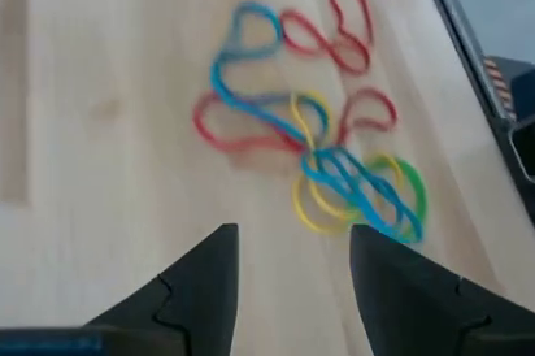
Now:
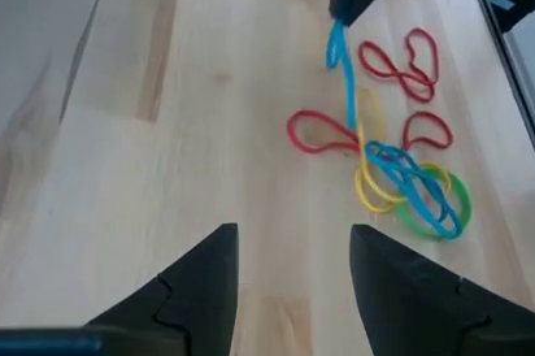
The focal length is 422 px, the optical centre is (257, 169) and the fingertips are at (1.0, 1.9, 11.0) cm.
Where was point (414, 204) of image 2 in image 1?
[368, 216]
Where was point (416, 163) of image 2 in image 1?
[361, 163]
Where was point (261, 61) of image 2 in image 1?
[158, 69]
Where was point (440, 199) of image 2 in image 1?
[394, 200]
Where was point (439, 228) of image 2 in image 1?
[398, 235]
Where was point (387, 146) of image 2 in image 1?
[326, 150]
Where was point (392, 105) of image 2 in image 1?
[325, 91]
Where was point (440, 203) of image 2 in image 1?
[395, 205]
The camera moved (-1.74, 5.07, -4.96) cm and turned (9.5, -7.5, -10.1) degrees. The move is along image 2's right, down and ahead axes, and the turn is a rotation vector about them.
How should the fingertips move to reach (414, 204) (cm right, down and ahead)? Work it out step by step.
Match in image 1: (368, 216)
Lens distortion: small
With the camera's turn undone = (368, 216) rotated by (-9.5, 7.5, 10.1) degrees = (417, 318)
Shift in y = 318 - 204 = 114 px
Pixels from centre = 318 - 169 = 149 px
Depth = (focal length · move down - pixels from centre · move ahead) / shift = (422 · 5.07 - 149 · (-4.96)) / 114 = (2139.54 - (-739.04)) / 114 = 2878.58 / 114 = 25.3 cm
Right of the camera = (x - centre x) · depth / focal length = (414 - 257) · 25.3 / 422 = 9.4 cm
Down from the camera = (y - centre y) · depth / focal length = (204 - 169) · 25.3 / 422 = 2.1 cm
Offset = (right, down, depth) - fingertips = (9.4, 2.1, 25.3) - (1.0, 1.9, 11.0) = (8.4, 0.2, 14.3) cm
Would closing now pinch that exact spot? no
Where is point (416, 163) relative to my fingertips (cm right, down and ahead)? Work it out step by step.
Match in image 1: (361, 163)
Lens distortion: small
With the camera's turn undone = (361, 163) rotated by (-9.5, 7.5, 10.1) degrees = (417, 259)
Shift in y = 259 - 163 = 96 px
Pixels from centre = 259 - 169 = 90 px
Depth = (focal length · move down - pixels from centre · move ahead) / shift = (422 · 5.07 - 90 · (-4.96)) / 96 = (2139.54 - (-446.4)) / 96 = 2585.94 / 96 = 26.9 cm
Right of the camera = (x - centre x) · depth / focal length = (416 - 257) · 26.9 / 422 = 10.1 cm
Down from the camera = (y - centre y) · depth / focal length = (163 - 169) · 26.9 / 422 = -0.4 cm
Offset = (right, down, depth) - fingertips = (10.1, -0.4, 26.9) - (1.0, 1.9, 11.0) = (9.1, -2.3, 15.9) cm
Would closing now pinch that exact spot? no
